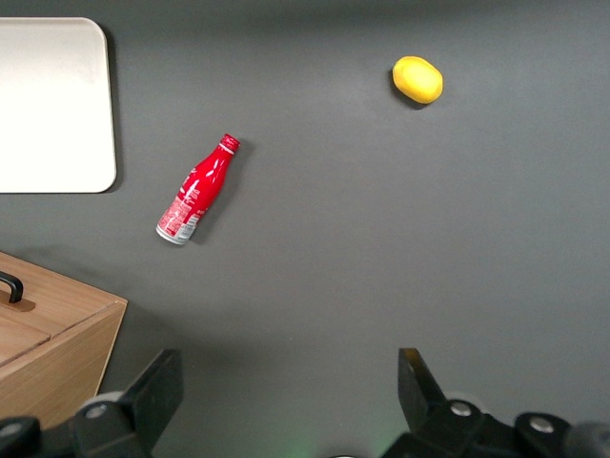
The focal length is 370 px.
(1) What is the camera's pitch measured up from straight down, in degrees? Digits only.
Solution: 7
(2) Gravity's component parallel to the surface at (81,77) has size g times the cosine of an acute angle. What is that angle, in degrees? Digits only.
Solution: 89
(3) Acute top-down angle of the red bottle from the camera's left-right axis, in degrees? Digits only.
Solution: 55
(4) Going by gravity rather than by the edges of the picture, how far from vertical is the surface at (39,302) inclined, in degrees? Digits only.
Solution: 3
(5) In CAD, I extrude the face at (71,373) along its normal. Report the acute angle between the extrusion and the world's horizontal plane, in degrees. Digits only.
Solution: 3
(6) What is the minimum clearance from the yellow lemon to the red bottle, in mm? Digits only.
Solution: 248
